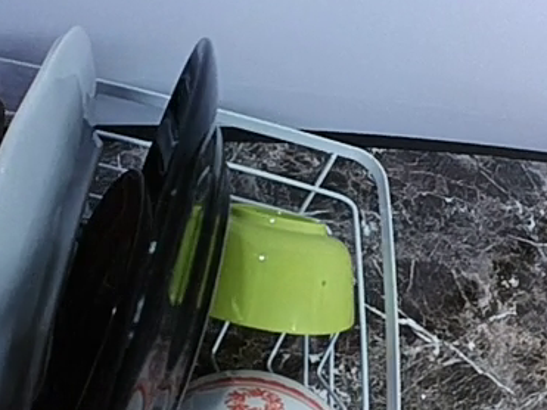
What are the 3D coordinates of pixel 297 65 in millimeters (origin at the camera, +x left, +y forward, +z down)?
(-21, 444, -125)

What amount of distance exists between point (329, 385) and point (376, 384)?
4.1cm

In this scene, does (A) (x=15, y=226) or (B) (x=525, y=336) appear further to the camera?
(B) (x=525, y=336)

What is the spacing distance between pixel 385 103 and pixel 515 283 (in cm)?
23.2

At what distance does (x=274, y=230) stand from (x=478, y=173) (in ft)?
1.286

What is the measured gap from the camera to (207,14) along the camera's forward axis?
0.374 meters

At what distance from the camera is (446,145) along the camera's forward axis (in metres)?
0.573

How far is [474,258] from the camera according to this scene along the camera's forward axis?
47.7cm

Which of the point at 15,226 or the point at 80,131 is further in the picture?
the point at 80,131

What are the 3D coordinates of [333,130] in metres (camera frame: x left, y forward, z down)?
(-0.064, 0.535, -0.080)

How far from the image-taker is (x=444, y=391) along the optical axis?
1.234 ft

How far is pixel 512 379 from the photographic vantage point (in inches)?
15.95

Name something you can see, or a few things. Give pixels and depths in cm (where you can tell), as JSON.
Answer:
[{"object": "pale plate", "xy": [15, 272], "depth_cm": 12.5}, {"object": "lime-green bowl", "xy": [280, 275], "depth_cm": 24.6}, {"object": "black plate", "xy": [162, 257]}, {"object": "dish rack", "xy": [376, 257]}]

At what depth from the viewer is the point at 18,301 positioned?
0.129 m

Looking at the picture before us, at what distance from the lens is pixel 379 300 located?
40.8 cm

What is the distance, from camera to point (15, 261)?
0.124 m

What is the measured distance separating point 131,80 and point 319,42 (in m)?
0.163

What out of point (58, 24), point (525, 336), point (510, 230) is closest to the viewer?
point (58, 24)
